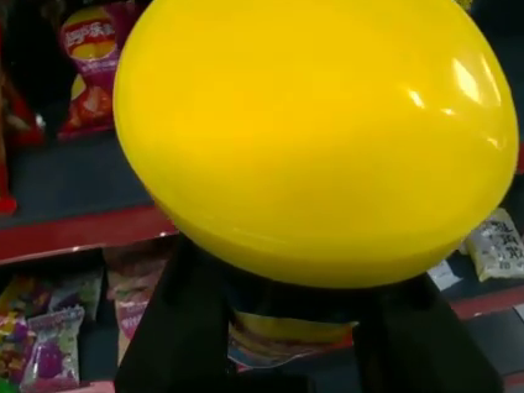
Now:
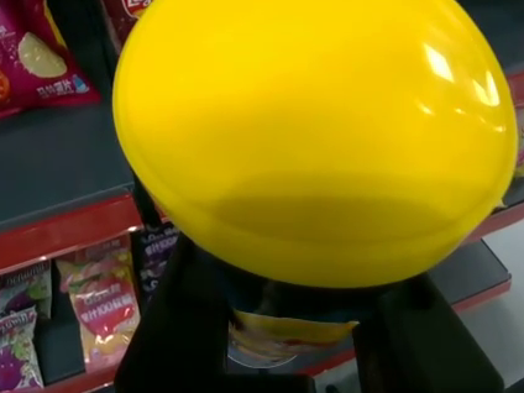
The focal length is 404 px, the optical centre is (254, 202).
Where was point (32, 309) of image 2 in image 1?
[81, 308]
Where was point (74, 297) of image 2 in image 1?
[118, 303]
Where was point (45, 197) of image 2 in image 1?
[127, 192]
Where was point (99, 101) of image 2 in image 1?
hidden
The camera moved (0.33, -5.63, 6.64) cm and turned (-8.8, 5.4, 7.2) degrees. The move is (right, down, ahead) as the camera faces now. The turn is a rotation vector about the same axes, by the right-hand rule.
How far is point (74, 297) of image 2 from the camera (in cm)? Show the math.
Match in image 1: (118, 303)
Lens distortion: small
With the camera's turn undone = (118, 303) rotated by (8.8, -5.4, -7.2) degrees = (89, 260)
Parallax in y = 260 - 297 = -37 px
Pixels from centre = 260 - 202 = 58 px
Depth = (focal length * move down - pixels from centre * move ahead) / parallax = (404 * (-5.63) - 58 * 6.64) / (-37) = (-2274.52 - 385.12) / (-37) = -2659.64 / (-37) = 71.9 cm
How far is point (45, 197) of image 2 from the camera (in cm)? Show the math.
Match in image 1: (127, 192)
Lens distortion: small
With the camera's turn undone = (127, 192) rotated by (8.8, -5.4, -7.2) degrees = (78, 147)
Parallax in y = 147 - 197 = -50 px
Pixels from centre = 147 - 202 = -55 px
Depth = (focal length * move down - pixels from centre * move ahead) / parallax = (404 * (-5.63) - (-55) * 6.64) / (-50) = (-2274.52 - (-365.2)) / (-50) = -1909.32 / (-50) = 38.2 cm
